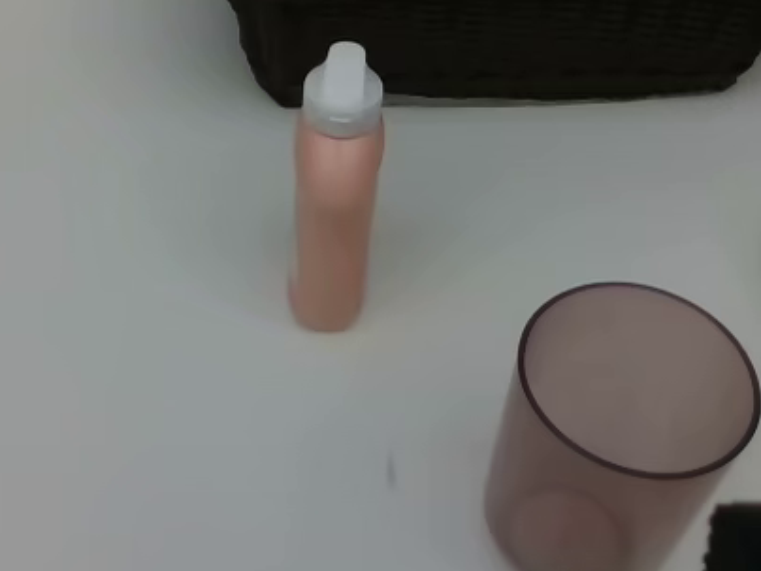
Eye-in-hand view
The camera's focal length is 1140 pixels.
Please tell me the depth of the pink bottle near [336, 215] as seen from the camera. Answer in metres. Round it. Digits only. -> 0.42
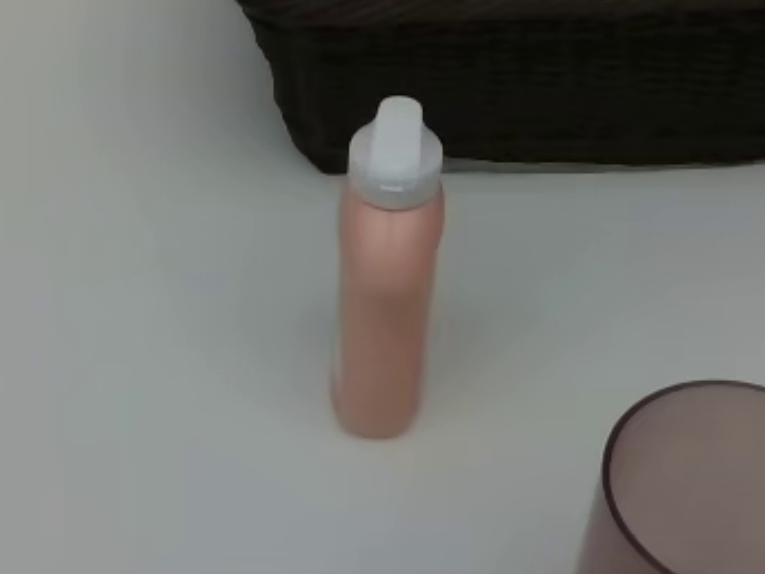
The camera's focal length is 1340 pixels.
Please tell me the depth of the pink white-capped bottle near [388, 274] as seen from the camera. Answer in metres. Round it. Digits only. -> 0.41
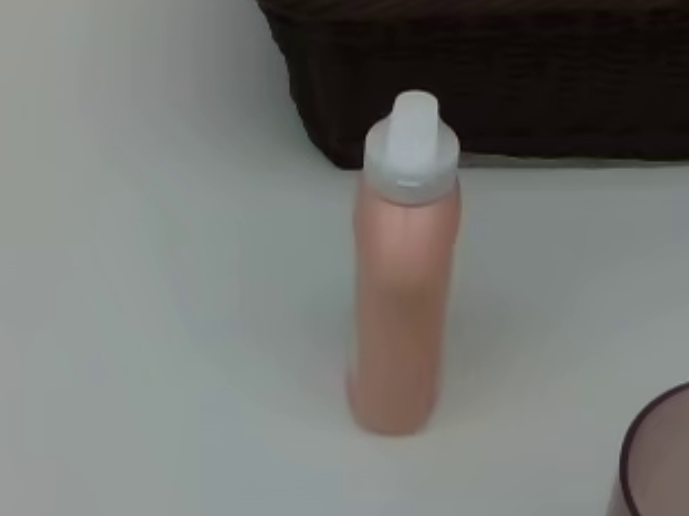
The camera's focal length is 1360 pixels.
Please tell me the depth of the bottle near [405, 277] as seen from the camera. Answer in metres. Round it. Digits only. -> 0.41
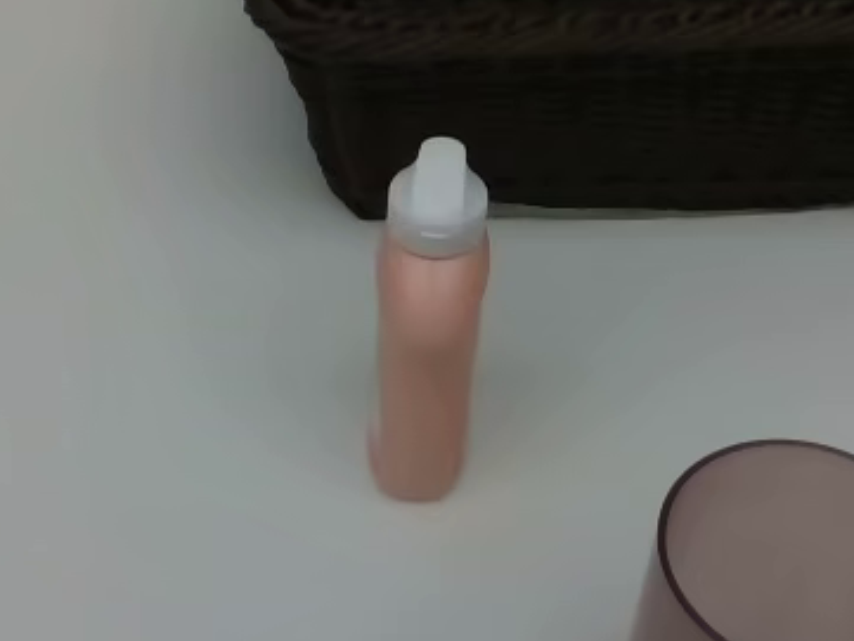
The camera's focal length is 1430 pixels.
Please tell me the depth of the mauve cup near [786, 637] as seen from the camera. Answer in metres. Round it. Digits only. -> 0.40
